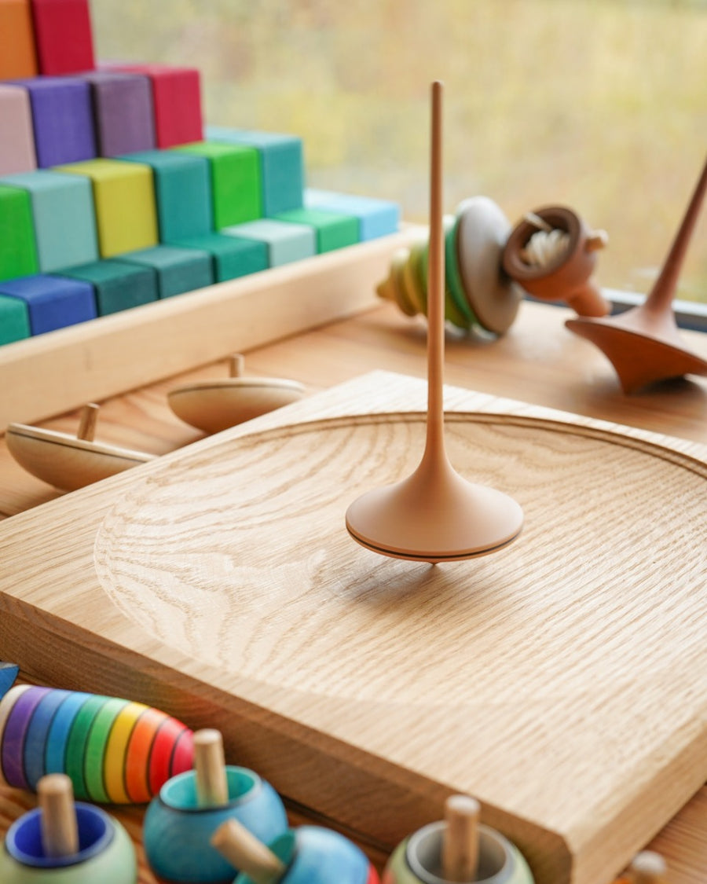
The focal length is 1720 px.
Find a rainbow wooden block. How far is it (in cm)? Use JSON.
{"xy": [120, 203], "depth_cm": 83.2}
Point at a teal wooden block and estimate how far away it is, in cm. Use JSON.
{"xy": [271, 164], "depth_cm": 90.6}
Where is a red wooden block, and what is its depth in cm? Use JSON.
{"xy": [172, 101], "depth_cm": 89.6}
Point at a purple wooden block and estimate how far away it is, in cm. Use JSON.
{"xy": [61, 119], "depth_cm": 84.5}
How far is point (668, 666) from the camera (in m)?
0.55
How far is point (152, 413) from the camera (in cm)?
77.6
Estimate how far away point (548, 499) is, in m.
0.64
